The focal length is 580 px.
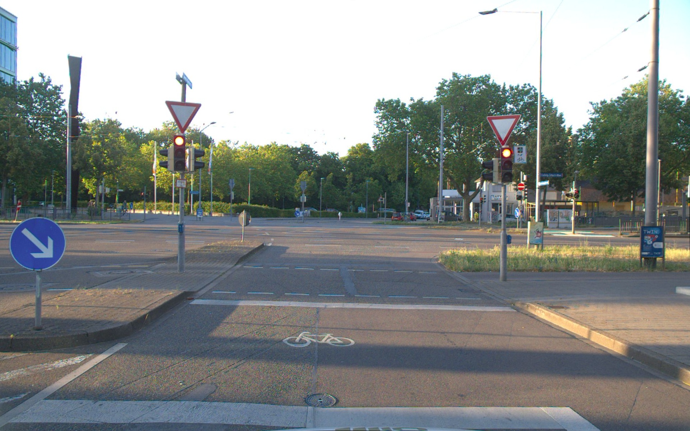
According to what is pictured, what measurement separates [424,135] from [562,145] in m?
14.4

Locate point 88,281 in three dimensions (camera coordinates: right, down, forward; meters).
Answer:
(-5.63, 1.42, 12.45)

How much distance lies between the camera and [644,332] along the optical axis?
738 centimetres

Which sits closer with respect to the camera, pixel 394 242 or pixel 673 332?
pixel 673 332

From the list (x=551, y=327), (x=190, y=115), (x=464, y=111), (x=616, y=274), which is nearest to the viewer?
(x=551, y=327)

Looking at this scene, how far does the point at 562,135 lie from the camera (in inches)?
2310

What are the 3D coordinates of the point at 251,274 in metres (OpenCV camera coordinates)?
(-2.42, 1.44, 14.08)

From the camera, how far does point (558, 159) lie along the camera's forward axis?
5956cm

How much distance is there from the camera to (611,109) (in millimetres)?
70158

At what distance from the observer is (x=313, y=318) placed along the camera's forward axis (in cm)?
868

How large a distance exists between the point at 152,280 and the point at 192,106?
4.13 m

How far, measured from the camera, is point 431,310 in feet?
31.3

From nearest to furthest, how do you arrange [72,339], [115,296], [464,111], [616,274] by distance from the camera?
[72,339], [115,296], [616,274], [464,111]

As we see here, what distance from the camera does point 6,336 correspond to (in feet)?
21.1

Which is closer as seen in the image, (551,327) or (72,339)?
(72,339)

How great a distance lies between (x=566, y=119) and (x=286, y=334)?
58.1 meters

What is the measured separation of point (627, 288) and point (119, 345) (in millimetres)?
9962

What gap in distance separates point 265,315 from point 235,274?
5289 mm

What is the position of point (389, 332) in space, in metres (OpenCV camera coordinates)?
(0.52, 1.54, 7.80)

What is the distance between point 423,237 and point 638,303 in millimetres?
21140

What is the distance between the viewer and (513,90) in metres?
69.4

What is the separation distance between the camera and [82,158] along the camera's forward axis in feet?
195

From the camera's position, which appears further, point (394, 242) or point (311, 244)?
point (394, 242)
